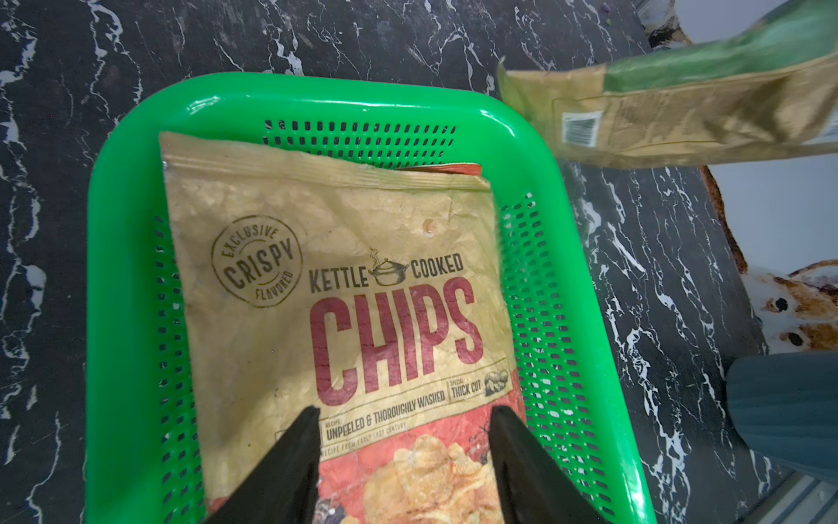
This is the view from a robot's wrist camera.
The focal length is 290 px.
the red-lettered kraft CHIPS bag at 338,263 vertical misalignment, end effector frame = 0.7 cm up.
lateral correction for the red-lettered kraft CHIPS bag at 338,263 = 4.2 cm left.
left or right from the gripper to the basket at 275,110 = Left.
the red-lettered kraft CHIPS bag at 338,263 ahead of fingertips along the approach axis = 8.9 cm.
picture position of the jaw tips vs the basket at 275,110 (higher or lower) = Lower.
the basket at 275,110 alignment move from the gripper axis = 7.6 cm left; 8.2 cm up.
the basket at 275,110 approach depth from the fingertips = 12.1 cm.
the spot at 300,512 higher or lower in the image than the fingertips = Lower.
